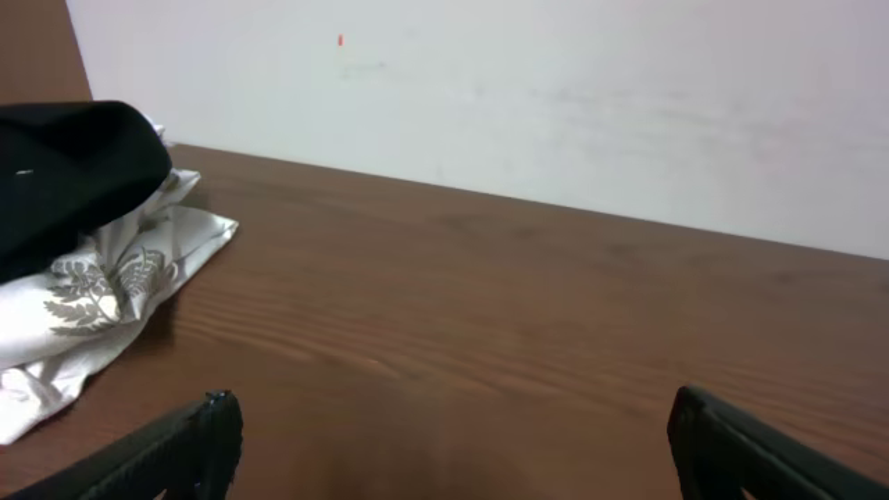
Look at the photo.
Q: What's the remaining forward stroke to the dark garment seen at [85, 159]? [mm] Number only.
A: 208
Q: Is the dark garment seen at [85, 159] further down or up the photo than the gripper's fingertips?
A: up
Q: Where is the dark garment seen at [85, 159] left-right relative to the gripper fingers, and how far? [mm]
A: left 230
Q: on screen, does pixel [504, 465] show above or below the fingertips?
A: below
